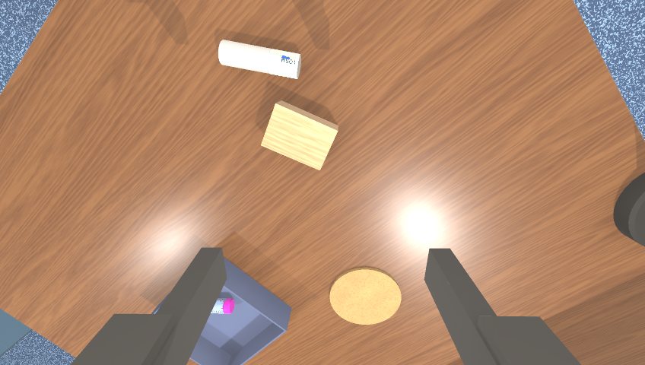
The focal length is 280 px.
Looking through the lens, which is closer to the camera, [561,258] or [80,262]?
[561,258]

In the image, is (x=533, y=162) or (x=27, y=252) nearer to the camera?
(x=533, y=162)

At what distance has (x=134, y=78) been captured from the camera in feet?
0.912

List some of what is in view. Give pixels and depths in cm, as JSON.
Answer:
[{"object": "coaster", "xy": [365, 296], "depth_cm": 35.5}, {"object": "battery", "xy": [259, 58], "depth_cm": 24.4}, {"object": "tray", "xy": [241, 325], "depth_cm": 38.9}, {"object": "block", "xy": [299, 134], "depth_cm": 26.1}]

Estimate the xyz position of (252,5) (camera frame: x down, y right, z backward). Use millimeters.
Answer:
(-155, -62, -248)

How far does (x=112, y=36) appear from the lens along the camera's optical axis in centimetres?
26.5

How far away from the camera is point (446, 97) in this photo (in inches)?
10.45

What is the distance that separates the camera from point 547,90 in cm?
25.7

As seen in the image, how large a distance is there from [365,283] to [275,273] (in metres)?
0.113

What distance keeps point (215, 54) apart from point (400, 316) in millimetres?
373

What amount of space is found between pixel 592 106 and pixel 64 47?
0.501 meters

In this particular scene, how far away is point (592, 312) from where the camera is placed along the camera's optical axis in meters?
0.346

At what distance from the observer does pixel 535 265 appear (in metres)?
0.327

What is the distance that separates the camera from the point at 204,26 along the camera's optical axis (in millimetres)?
257

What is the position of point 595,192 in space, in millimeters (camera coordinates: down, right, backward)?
(10, 280, -290)

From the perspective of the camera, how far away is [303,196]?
0.314 metres

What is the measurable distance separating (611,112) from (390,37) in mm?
217

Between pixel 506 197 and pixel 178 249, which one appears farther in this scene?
pixel 178 249
